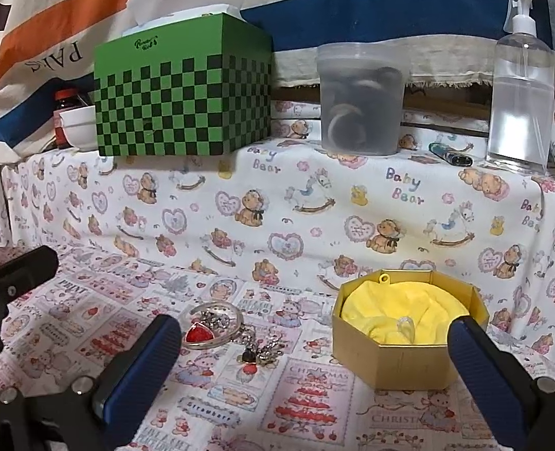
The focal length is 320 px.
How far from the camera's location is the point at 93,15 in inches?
12.89

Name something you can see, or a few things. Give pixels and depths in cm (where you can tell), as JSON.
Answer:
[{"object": "spray bottle", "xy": [521, 85], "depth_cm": 21.8}, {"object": "clear tub", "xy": [362, 97]}]

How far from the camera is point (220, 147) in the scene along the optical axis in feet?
0.900

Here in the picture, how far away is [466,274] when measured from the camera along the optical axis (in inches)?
9.99

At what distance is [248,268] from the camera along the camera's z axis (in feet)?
1.104

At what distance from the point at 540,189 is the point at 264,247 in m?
0.275

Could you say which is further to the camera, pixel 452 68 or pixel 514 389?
pixel 452 68

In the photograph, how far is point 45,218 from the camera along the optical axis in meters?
0.431

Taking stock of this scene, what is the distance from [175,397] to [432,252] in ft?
0.806

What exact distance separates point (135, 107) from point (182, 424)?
285mm

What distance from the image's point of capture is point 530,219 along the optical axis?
0.722 feet

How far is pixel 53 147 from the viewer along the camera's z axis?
457 millimetres

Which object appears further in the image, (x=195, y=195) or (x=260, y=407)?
(x=195, y=195)

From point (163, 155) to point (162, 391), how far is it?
21.6 centimetres

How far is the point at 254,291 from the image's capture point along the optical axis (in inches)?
12.50

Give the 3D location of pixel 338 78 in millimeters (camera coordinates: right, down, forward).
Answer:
(52, -132, 258)

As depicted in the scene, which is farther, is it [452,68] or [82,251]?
[82,251]

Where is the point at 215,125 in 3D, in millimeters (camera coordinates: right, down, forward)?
(-56, -88, 267)
